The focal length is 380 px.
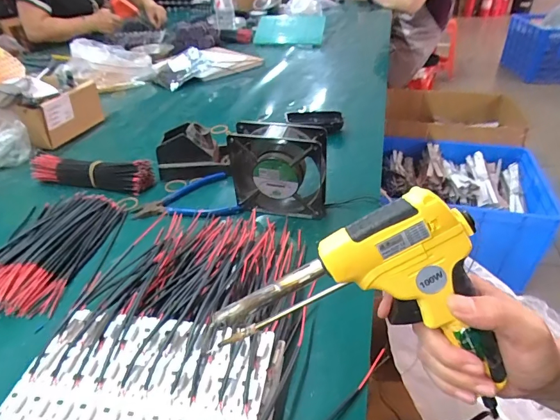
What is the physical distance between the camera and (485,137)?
165.6 cm

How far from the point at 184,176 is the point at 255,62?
658 millimetres

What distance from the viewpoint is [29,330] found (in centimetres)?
38.6

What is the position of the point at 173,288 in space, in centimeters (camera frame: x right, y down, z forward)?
(-10.5, 7.8, 37.8)

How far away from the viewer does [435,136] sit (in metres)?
1.695

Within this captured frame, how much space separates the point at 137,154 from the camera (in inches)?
29.57

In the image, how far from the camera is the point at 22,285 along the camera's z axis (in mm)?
417

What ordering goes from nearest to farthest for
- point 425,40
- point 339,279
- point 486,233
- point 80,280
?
point 339,279
point 80,280
point 486,233
point 425,40

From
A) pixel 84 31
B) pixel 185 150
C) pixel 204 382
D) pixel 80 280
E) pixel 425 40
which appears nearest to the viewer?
pixel 204 382

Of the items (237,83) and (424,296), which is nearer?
(424,296)

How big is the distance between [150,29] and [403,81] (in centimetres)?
139.6

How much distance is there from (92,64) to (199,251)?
82.1 cm

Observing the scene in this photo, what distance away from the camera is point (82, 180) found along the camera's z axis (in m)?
0.614

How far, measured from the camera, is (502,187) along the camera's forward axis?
1594 millimetres

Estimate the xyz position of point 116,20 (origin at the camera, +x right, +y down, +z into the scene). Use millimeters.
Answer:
(-671, -779, 1575)

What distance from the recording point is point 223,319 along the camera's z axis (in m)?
0.255

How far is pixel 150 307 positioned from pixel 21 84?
0.506m

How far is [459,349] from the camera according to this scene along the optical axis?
0.809 feet

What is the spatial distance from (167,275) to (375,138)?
510 mm

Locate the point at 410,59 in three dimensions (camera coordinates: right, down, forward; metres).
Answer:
(0.735, -0.847, 2.138)

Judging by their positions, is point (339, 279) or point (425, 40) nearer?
point (339, 279)

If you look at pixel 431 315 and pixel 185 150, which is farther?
pixel 185 150

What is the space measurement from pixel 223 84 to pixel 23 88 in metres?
0.537
